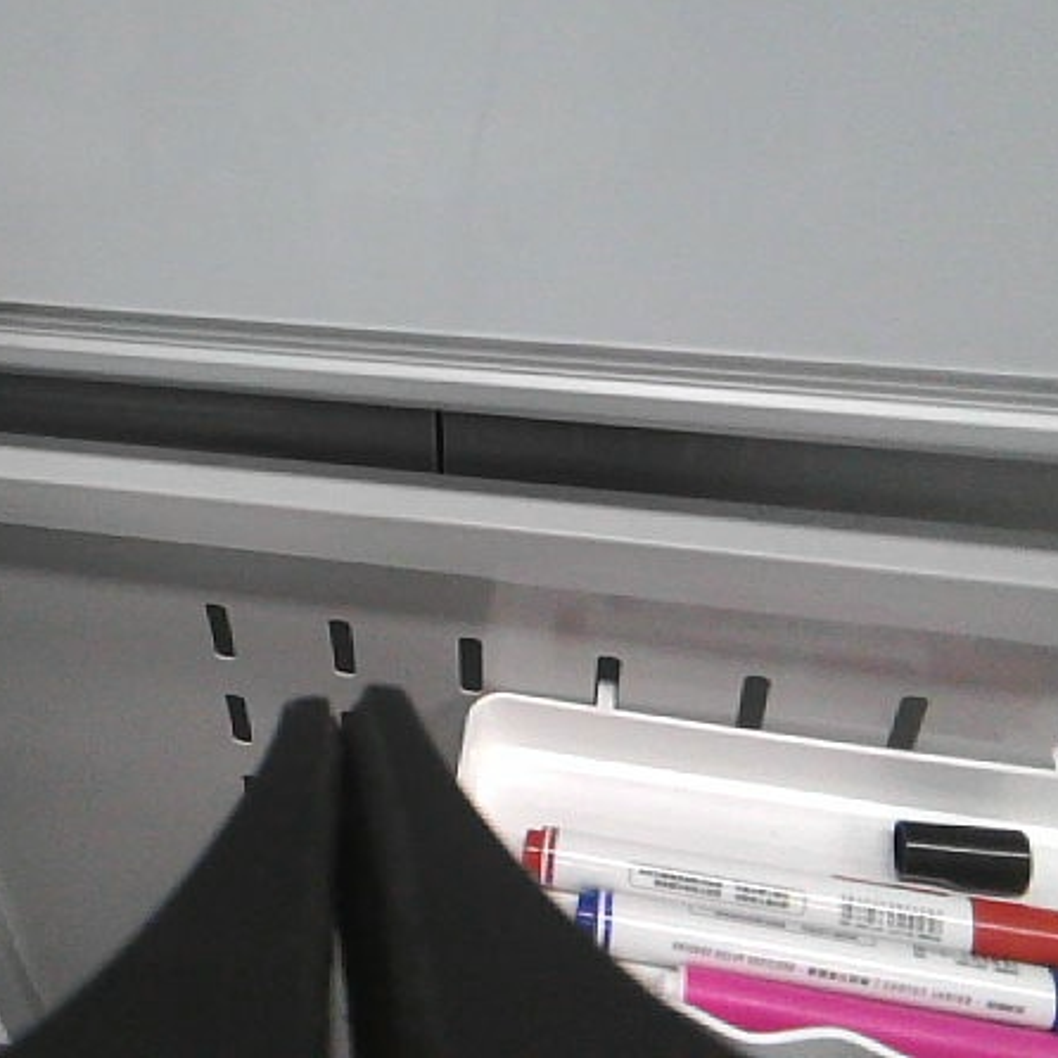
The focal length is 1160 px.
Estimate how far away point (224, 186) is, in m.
0.264
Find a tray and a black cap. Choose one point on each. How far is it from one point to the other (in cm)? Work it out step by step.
Tray: at (705, 786), depth ≈ 34.7 cm
Black cap: at (961, 855), depth ≈ 31.7 cm
Difference across the image ≈ 6.1 cm
Depth difference = 34.7 − 31.7 = 3.0 cm
Straight-line distance = √(difference across the image² + depth difference²) = √(6.1² + 3.0²) = 6.8 cm
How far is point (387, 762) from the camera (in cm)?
9.6
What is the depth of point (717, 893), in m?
0.318
